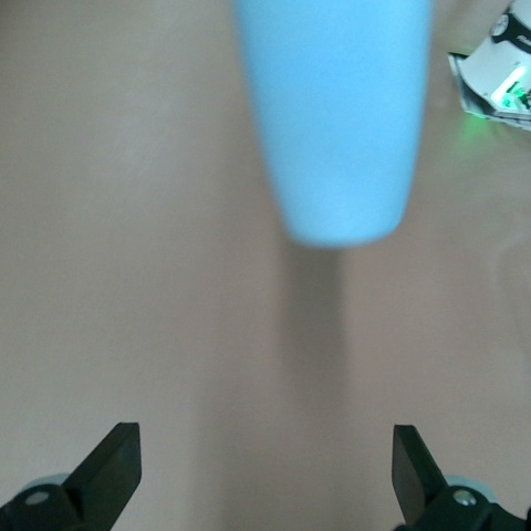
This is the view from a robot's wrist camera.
Q: Q: fingertip offset to the cup in gripper frame? Reply in plain English.
A: 3.1 centimeters to the right, 13.5 centimeters up and 5.8 centimeters forward in the gripper frame.
